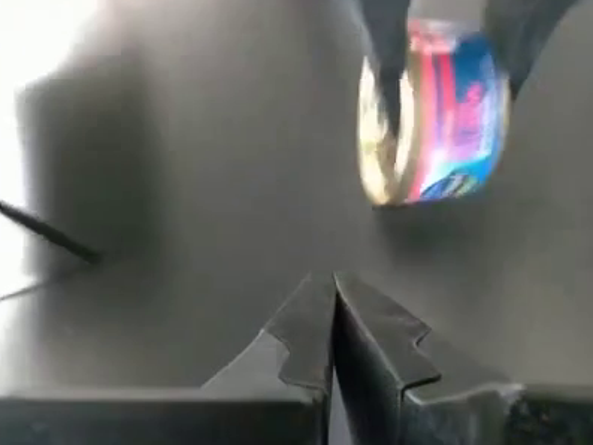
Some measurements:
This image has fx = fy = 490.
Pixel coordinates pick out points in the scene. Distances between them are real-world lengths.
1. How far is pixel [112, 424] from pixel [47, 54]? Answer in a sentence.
The distance of pixel [112, 424] from pixel [47, 54] is about 51.0 centimeters.
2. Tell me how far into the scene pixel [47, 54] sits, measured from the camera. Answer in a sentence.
In camera coordinates, pixel [47, 54] has a depth of 45.5 centimeters.
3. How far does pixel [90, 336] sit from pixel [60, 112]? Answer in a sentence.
Going straight from pixel [60, 112] to pixel [90, 336] covers 20.7 centimeters.
